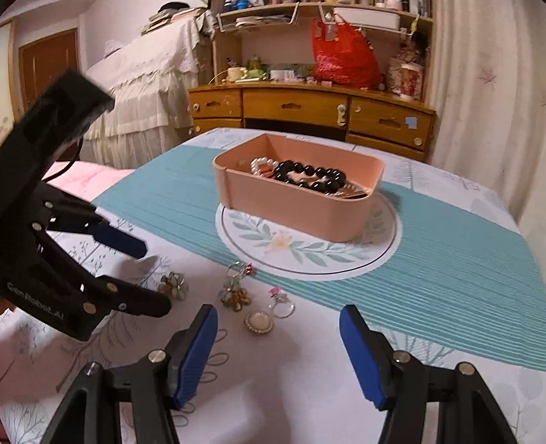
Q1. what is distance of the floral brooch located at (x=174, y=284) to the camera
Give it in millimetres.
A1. Somewhere near 170 millimetres.

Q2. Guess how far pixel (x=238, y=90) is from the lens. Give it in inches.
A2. 39.3 inches from the camera.

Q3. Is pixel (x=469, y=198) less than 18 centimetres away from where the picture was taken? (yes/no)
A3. no

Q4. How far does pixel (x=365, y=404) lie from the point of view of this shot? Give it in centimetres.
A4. 10.2 centimetres from the camera.

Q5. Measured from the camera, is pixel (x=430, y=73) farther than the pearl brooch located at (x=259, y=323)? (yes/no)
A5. yes

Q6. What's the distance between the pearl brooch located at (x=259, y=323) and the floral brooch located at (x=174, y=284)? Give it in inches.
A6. ~2.9 inches

